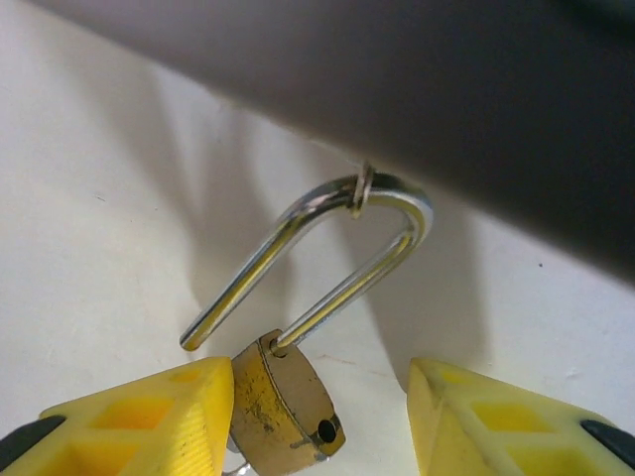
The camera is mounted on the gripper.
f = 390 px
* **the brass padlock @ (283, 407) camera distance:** 3.4 inches
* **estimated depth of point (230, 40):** 3.9 inches
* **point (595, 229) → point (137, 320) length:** 4.8 inches
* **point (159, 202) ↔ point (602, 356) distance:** 4.5 inches
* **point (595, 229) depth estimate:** 3.1 inches
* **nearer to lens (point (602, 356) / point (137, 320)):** Point (602, 356)
